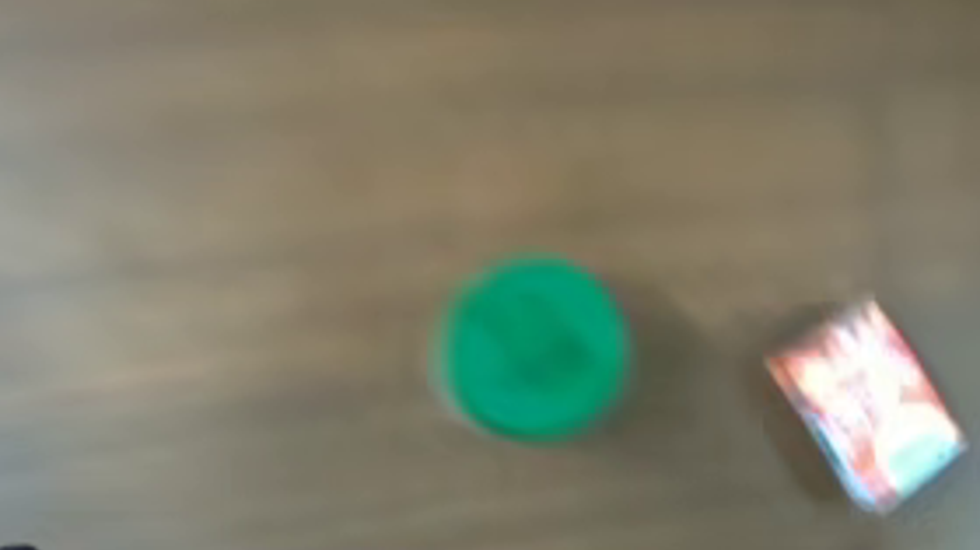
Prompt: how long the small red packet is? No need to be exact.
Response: A ruler laid along the small red packet would read about 8 cm.

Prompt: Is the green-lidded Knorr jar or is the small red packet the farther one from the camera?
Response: Comparing the small red packet and the green-lidded Knorr jar, the more distant object is the small red packet.

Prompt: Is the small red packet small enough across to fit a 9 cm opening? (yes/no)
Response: Yes

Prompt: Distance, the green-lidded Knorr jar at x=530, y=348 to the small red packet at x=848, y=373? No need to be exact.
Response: The distance from the green-lidded Knorr jar at x=530, y=348 to the small red packet at x=848, y=373 is 15 cm.

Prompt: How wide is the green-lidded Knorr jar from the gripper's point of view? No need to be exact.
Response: Width-wise, the green-lidded Knorr jar comes in at 7 cm.

